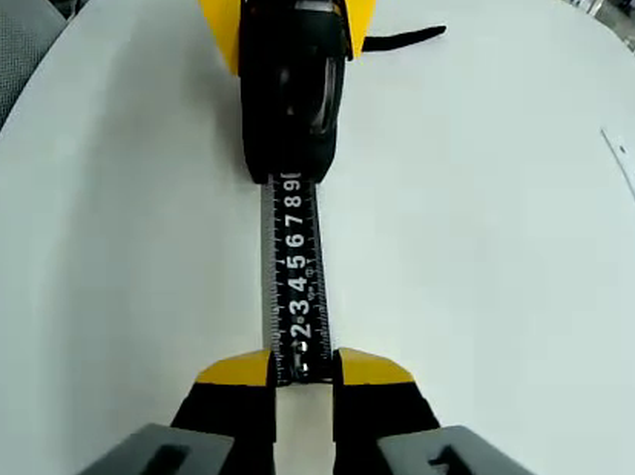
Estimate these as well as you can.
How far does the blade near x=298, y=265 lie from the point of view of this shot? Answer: 0.136 m.
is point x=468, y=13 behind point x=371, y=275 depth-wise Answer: Yes.
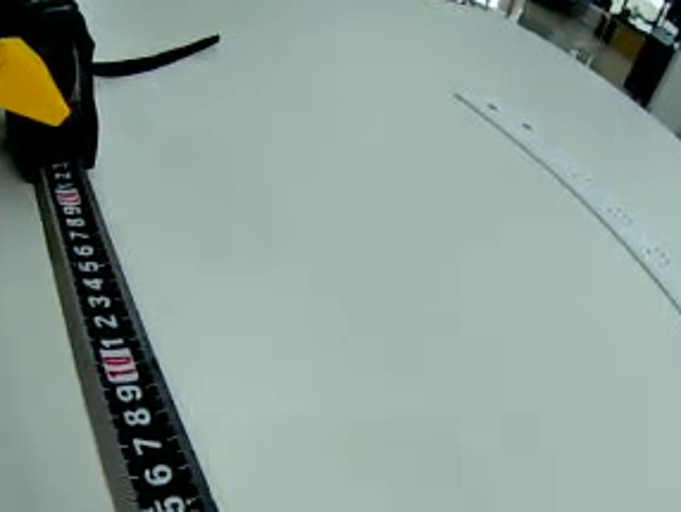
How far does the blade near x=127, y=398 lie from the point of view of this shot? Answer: 0.131 m.
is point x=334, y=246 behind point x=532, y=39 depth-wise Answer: No.
